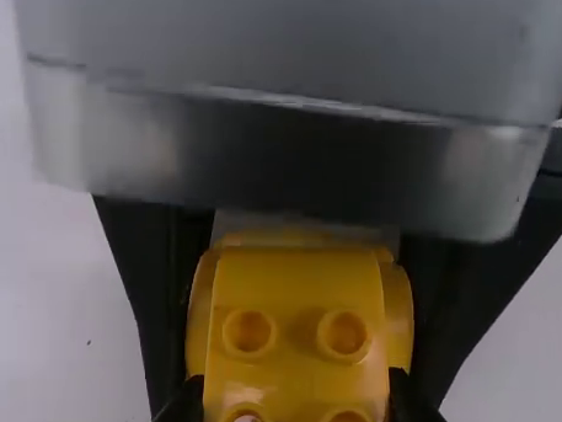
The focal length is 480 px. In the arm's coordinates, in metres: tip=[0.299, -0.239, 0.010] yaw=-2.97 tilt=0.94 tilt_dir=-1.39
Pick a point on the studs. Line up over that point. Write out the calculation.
Studs: pixel (343, 336)
Going straight down, the gripper lands at: (295, 400)
Gap right in the picture ≈ 0.009 m
Gap up in the picture ≈ 0.009 m
Picture right, in the arm's axes = (cos(yaw), sin(yaw)) = (cos(-2.97), sin(-2.97)) = (-0.985, -0.171)
Picture up, in the arm's axes = (-sin(yaw), cos(yaw)) = (0.171, -0.985)
Move = gap right · picture right + gap up · picture up = 0.009 · (-0.985, -0.171) + 0.009 · (0.171, -0.985) = (-0.007, -0.010) m
New position = tip + move = (0.299, -0.239) + (-0.007, -0.010) = (0.292, -0.249) m
Length of the move = √((-0.007)² + (-0.010)²) = 0.012 m
Lined up already (within 0.02 m)? 0.012 < 0.02, so yes
